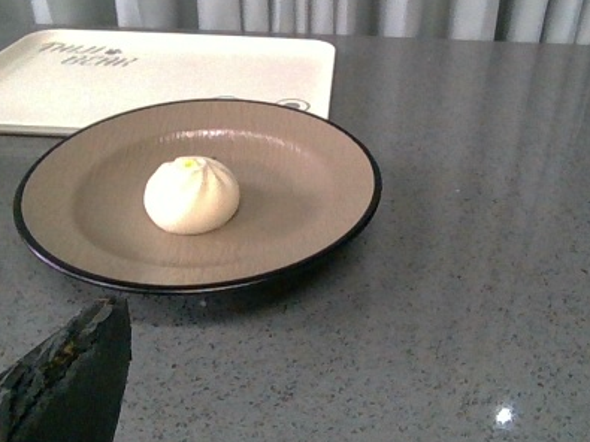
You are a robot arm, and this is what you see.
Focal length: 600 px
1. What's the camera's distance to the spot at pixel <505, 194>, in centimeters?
Somewhere near 44.3 cm.
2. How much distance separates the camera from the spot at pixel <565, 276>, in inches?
It's 14.3 in away.
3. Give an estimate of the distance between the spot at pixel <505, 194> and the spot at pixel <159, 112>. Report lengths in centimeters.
Roughly 26.6 cm in a straight line.
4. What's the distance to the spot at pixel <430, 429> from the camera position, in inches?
10.8 in or so.
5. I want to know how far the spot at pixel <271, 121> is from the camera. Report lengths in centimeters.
44.1 cm, roughly.
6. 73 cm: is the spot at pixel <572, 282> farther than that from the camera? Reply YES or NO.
NO
